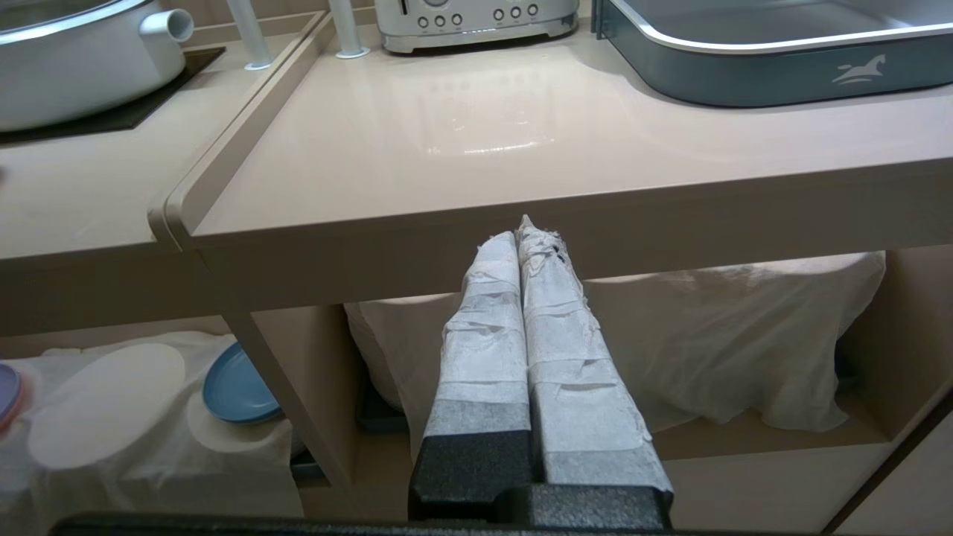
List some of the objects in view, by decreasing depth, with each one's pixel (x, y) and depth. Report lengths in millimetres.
- blue plate: [234, 391], 794 mm
- white cloth: [189, 461], 741 mm
- white cloth: [718, 344], 693 mm
- black mat: [127, 116], 655 mm
- white cooking pot: [61, 60], 609 mm
- dark gray baking pan: [725, 53], 455 mm

